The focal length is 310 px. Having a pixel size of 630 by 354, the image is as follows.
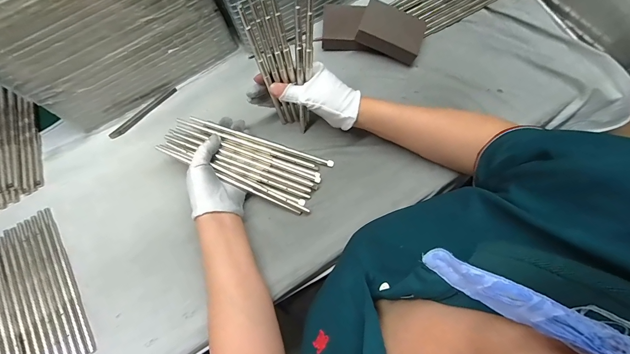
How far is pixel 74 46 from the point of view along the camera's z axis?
15.22 inches

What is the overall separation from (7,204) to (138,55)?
292 millimetres

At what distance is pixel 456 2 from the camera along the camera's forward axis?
1.707ft

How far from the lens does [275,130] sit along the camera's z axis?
1.573 ft

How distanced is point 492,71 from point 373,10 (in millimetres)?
206

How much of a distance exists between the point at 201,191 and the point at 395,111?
10.40 inches

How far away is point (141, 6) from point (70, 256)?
0.347 meters

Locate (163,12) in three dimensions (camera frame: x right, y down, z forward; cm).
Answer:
(-20.2, -21.9, 41.3)

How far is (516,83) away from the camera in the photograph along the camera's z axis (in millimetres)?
469

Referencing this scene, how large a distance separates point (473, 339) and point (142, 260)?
40.2 cm

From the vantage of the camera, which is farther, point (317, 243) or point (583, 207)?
point (317, 243)

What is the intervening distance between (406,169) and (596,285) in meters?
0.288

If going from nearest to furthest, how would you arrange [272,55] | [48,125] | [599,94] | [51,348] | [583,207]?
1. [583,207]
2. [272,55]
3. [51,348]
4. [599,94]
5. [48,125]

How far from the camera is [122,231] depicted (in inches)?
17.01

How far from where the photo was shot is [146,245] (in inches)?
16.63

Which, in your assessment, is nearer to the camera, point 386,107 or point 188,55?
point 386,107

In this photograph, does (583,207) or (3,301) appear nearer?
(583,207)

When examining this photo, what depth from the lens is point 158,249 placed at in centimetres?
41.9

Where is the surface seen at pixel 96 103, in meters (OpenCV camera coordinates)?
(-0.325, -0.109, 0.460)

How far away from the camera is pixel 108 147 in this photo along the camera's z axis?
0.478 m

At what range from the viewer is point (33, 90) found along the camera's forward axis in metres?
0.396

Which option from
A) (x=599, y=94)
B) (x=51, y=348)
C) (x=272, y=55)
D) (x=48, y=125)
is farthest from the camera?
(x=48, y=125)

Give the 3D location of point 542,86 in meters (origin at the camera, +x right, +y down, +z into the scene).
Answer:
(0.343, -0.136, 0.467)
